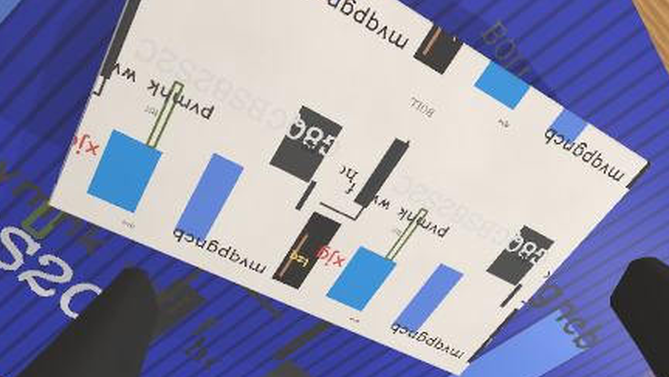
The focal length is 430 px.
gripper to pixel column 552, row 348: go left or go right?
Answer: right
Along the approach direction, how far is the box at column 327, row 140 past the fingertips? Answer in inches.
Answer: 2.3
Which way is the box from the gripper, left or right?
Answer: left
Estimate the left/right move needed to align the gripper with pixel column 65, row 127. Answer in inches. Positive means left.
Answer: +4.6
If the hand keeps moving straight where it points, how far until the fingertips are level with pixel column 552, row 348? Answer in inches.
Answer: 2.9
Please estimate how far pixel column 65, row 127 lies ahead of the gripper tips along its pointing axis. Answer in inches.
Answer: 3.6
